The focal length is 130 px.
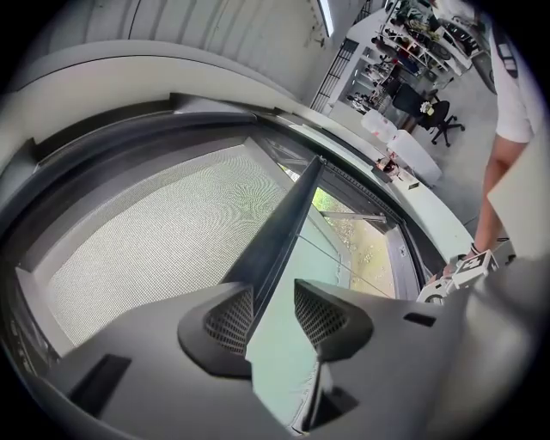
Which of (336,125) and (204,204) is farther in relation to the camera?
(336,125)

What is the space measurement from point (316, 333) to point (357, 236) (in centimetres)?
65.1

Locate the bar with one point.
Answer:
(289,214)

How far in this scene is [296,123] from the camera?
5.668ft

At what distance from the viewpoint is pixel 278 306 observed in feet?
1.008

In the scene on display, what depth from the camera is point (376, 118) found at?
1093 millimetres

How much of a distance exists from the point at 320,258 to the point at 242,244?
0.348m

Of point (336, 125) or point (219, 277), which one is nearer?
point (219, 277)

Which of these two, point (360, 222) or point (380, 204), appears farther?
point (360, 222)

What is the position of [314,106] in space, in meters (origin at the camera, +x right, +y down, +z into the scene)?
(1.169, -3.119, 2.856)

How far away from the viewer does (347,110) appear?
6.286 ft

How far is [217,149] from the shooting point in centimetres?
39.2

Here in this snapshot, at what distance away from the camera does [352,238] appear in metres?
0.599

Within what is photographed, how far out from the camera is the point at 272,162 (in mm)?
526

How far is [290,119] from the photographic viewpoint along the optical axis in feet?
5.753

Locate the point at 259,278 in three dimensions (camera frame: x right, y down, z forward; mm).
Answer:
(-14, 59, 121)

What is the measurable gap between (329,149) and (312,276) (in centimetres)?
48.6

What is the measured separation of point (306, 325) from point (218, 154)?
1.603 feet
